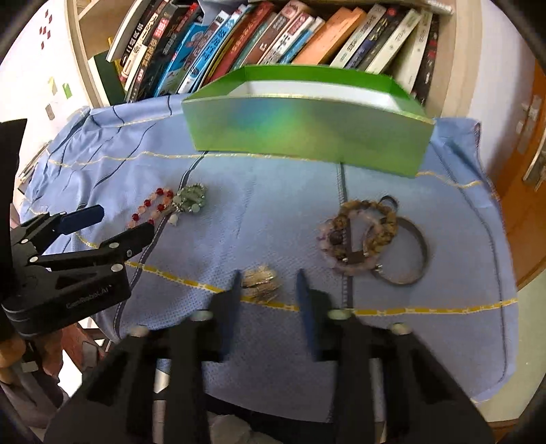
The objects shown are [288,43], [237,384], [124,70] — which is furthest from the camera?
[124,70]

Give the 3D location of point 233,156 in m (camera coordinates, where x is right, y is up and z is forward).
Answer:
(-0.043, 0.079, 0.239)

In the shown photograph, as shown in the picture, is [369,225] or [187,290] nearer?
[187,290]

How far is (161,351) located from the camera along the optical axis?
0.197 ft

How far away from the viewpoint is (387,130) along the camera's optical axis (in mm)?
164

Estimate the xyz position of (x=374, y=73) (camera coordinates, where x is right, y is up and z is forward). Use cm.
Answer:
(18.1, 25.7, 26.1)

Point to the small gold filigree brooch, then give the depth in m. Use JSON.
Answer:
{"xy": [260, 280], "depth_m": 0.133}

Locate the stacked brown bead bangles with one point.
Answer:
[367, 235]

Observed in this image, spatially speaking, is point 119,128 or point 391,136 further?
point 119,128

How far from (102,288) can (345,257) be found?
154 mm

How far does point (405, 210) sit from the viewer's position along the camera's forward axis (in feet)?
0.552

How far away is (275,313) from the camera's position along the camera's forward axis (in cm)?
12.8

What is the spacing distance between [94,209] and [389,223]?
0.271 metres

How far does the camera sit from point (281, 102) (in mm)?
177

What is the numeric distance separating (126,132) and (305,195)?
436mm

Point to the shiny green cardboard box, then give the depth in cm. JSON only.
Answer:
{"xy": [307, 136], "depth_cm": 20.0}

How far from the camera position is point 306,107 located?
0.570 ft

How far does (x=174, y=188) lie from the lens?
0.699 feet

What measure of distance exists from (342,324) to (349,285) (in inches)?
2.71

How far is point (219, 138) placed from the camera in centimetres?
23.1
